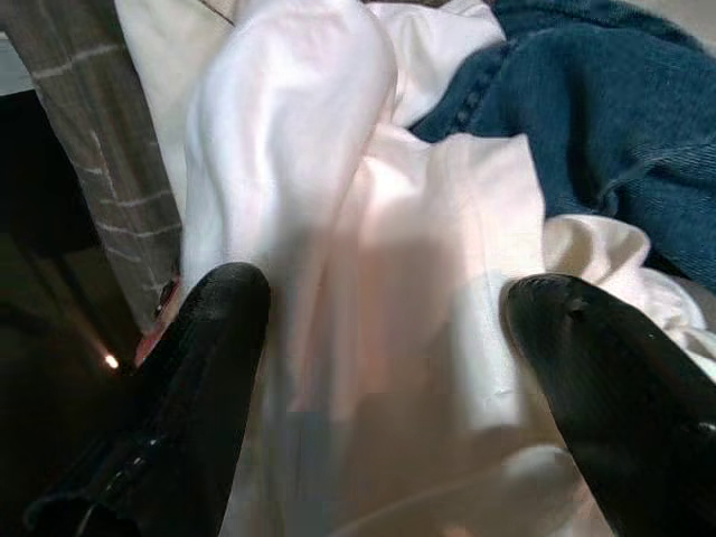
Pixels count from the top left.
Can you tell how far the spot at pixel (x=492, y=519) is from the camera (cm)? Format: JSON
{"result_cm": 8.6}
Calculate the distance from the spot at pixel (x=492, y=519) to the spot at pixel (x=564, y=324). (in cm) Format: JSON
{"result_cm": 4.0}
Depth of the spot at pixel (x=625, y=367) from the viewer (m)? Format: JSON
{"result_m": 0.069}
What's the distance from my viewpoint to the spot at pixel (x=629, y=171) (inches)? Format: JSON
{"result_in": 4.7}
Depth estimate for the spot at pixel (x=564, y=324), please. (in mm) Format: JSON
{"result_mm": 85}
